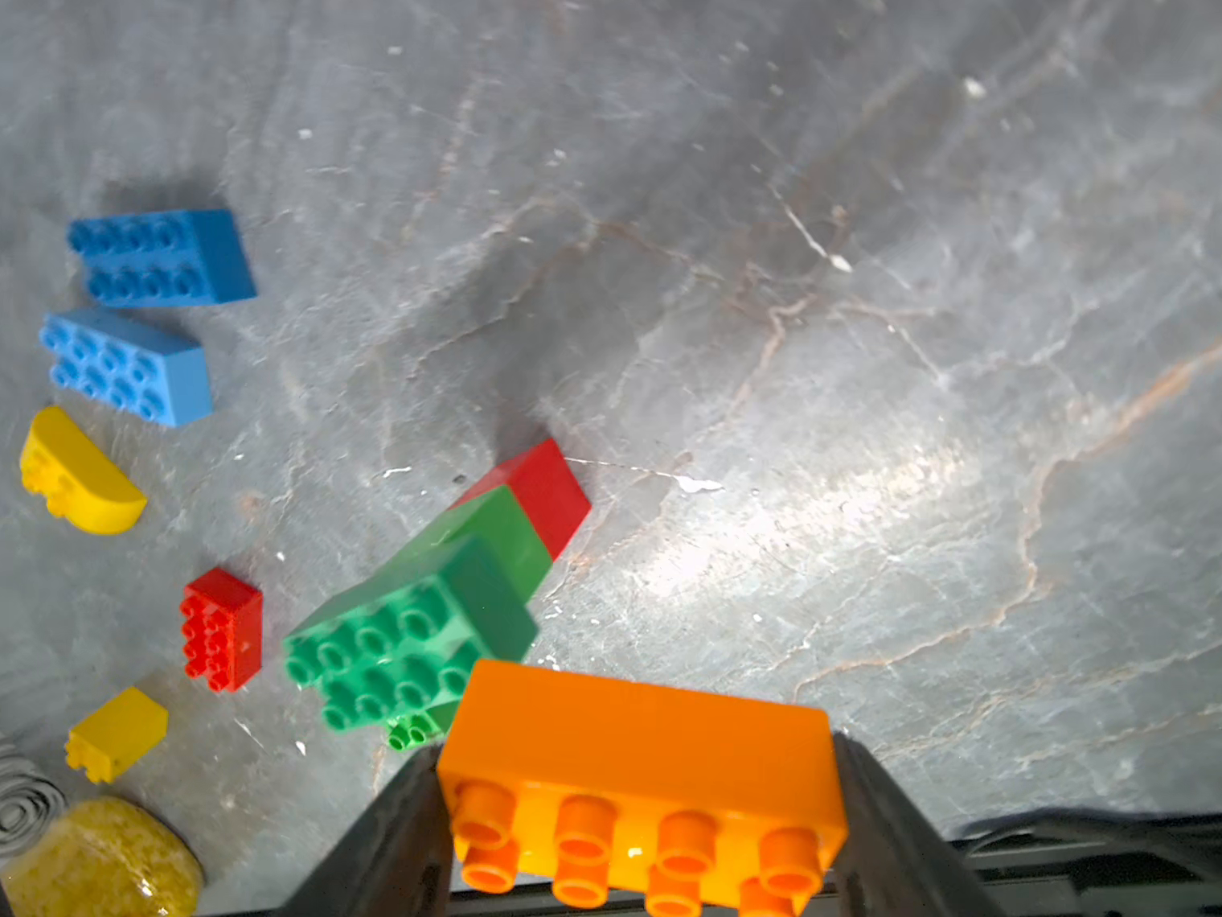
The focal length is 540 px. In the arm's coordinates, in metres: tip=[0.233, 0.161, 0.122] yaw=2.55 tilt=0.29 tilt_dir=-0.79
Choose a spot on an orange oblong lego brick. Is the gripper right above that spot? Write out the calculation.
Orange oblong lego brick: at (639, 778)
Where the gripper would land: (644, 773)
Offset right in the picture ≈ 0.002 m
Offset up in the picture ≈ 0.010 m
Picture right, in the arm's axes = (cos(yaw), sin(yaw)) = (cos(2.55), sin(2.55)) = (-0.830, 0.558)
Picture up, in the arm's axes = (-sin(yaw), cos(yaw)) = (-0.558, -0.830)
Move = offset right · picture right + offset up · picture up = 0.002 · (-0.830, 0.558) + 0.010 · (-0.558, -0.830) = (-0.007, -0.007) m
New position = tip + move = (0.233, 0.161) + (-0.007, -0.007) = (0.226, 0.154) m
Length of the move = √((-0.007)² + (-0.007)²) = 0.010 m
Lined up (within 0.02 m)? 0.010 < 0.02, so yes
